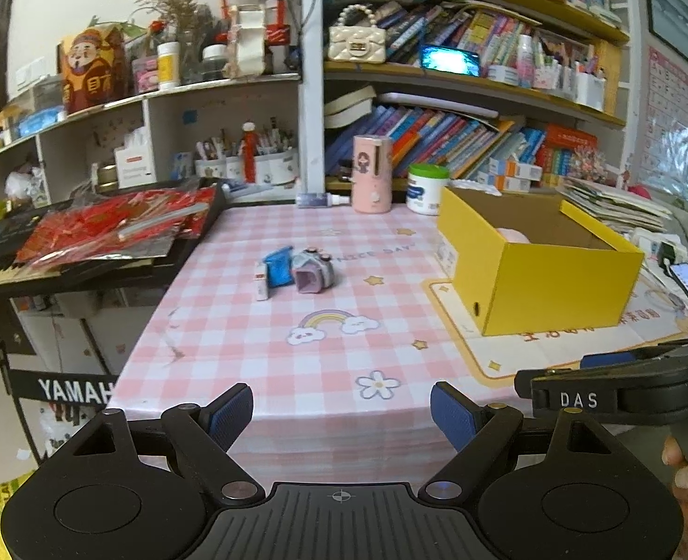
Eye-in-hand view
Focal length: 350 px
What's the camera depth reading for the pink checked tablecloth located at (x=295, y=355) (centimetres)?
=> 35.8 cm.
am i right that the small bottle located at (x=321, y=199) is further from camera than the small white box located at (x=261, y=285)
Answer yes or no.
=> Yes.
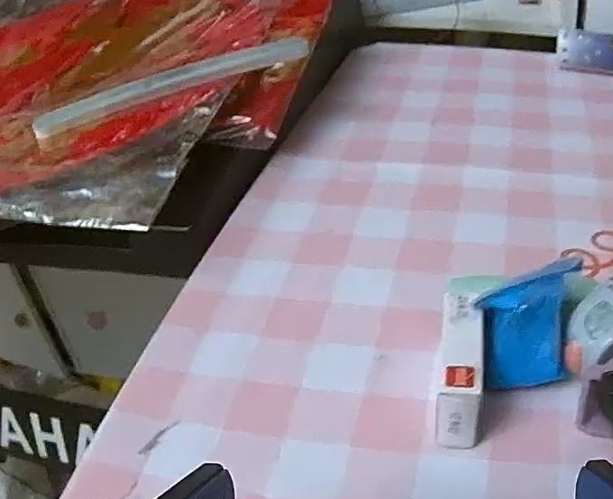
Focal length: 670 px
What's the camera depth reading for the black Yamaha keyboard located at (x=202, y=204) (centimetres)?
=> 39.0 cm.
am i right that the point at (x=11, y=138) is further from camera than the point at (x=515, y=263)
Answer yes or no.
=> Yes.
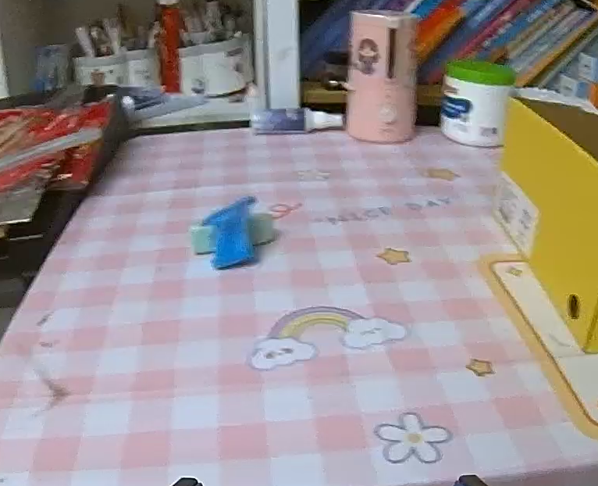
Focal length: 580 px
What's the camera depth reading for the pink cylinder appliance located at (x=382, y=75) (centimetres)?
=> 70.0 cm.
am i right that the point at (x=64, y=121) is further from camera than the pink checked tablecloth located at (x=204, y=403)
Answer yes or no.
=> Yes.
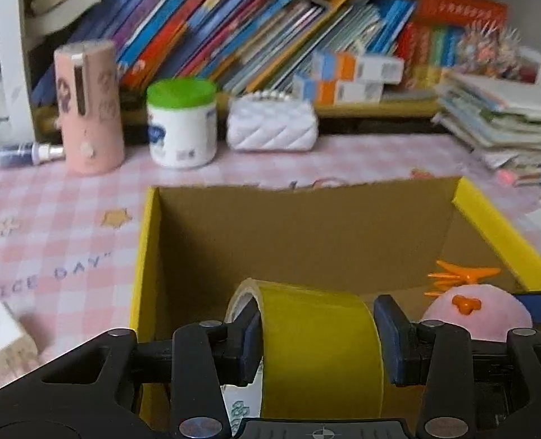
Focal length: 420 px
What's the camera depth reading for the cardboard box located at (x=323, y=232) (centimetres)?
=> 32.4 cm.
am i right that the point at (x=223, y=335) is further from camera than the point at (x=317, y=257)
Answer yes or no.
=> No.
